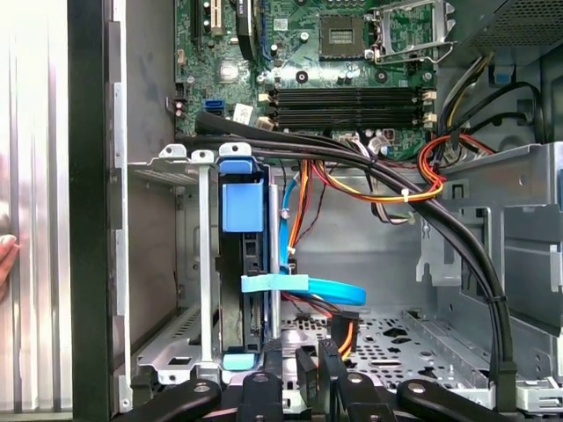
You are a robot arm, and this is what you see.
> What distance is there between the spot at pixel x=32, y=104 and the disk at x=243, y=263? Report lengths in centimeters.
About 31.0 centimeters
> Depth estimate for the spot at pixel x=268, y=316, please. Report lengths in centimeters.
About 20.0 centimeters
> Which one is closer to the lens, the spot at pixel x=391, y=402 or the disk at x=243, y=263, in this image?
The spot at pixel x=391, y=402
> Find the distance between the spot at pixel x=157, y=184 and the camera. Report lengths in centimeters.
About 28.5 centimeters
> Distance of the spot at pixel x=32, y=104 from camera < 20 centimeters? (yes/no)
No
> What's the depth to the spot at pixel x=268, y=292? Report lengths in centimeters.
About 20.1 centimeters
